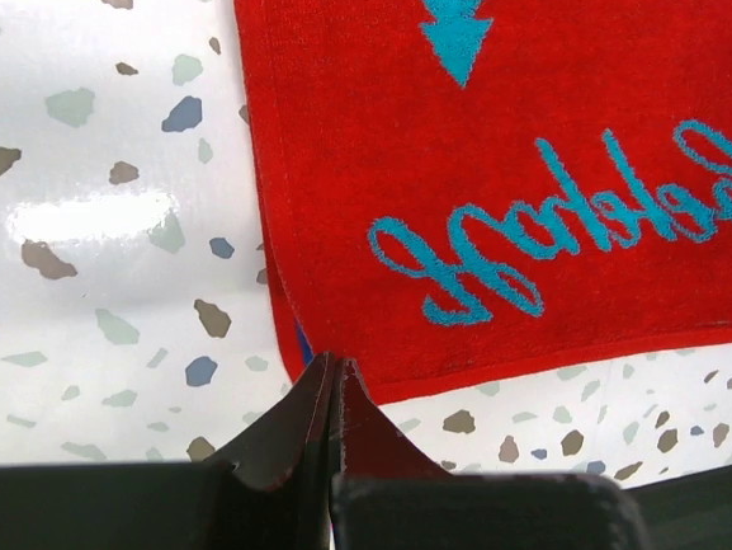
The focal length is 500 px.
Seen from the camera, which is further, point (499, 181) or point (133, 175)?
point (499, 181)

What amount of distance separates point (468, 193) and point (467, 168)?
0.033 ft

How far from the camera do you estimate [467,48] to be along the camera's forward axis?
0.592 feet

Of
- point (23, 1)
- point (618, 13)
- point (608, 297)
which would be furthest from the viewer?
point (608, 297)

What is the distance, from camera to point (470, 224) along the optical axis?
202 millimetres

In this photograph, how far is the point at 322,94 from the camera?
6.87 inches

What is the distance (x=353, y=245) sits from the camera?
7.66 inches

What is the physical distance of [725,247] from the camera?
0.773 ft

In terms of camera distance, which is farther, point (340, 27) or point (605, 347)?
point (605, 347)

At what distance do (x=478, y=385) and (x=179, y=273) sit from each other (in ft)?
0.499

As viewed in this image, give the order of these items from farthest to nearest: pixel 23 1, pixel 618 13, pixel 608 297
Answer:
pixel 608 297 > pixel 618 13 > pixel 23 1

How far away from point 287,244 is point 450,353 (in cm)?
8.8

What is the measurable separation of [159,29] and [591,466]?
12.29 inches

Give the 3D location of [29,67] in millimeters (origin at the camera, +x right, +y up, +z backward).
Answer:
(-105, 64, -153)

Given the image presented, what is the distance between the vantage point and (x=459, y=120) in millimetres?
188

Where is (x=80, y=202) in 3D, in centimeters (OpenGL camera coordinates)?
(-10.0, 2.5, -17.1)

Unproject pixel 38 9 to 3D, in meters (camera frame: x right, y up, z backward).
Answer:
(-0.098, 0.080, -0.147)

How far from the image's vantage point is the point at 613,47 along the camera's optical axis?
192 mm

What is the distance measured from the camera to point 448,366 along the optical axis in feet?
0.730

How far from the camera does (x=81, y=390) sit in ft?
0.653

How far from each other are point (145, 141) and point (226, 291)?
0.206ft

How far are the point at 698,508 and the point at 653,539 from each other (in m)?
0.037

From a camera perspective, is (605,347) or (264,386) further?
(605,347)
